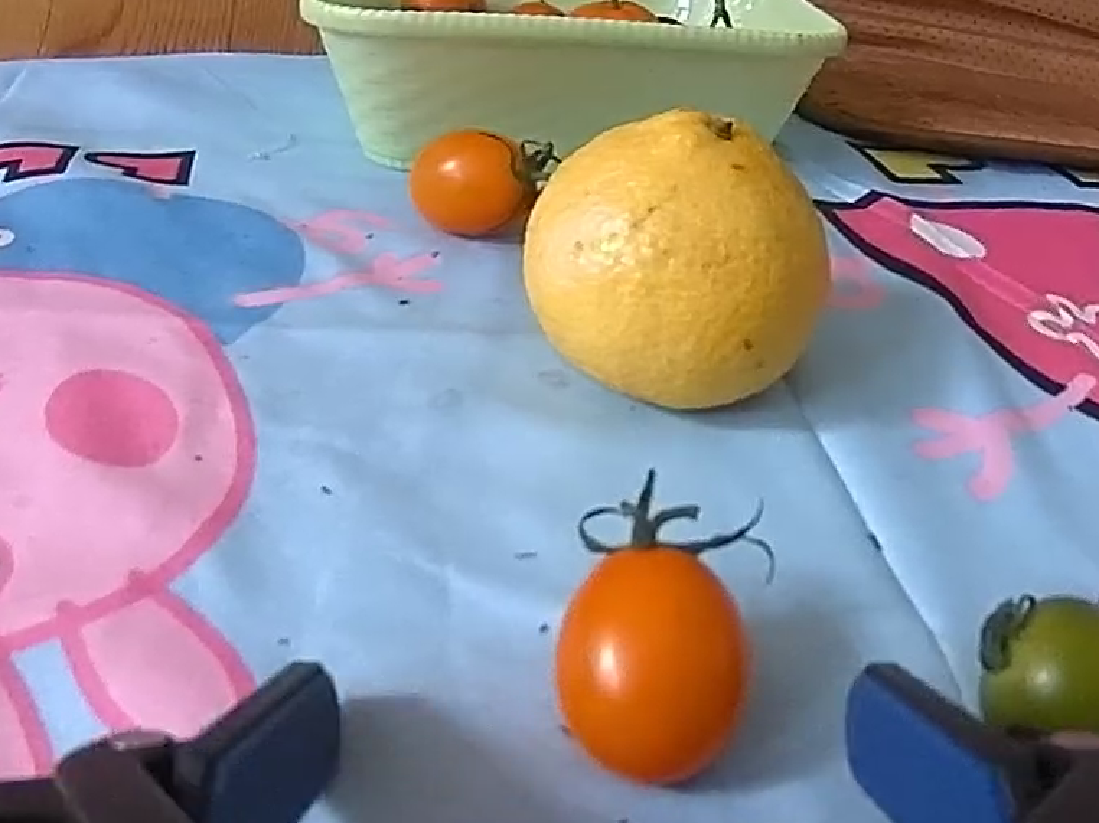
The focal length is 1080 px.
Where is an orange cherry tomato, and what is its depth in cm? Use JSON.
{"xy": [649, 670], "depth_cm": 14.3}
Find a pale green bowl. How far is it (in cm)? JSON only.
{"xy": [581, 94], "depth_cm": 30.2}
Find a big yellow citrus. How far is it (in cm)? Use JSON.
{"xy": [675, 260], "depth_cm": 20.1}
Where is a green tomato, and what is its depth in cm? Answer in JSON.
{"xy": [1067, 666], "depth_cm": 15.2}
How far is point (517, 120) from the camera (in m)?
0.306
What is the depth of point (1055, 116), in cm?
42.2
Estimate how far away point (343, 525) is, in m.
0.190
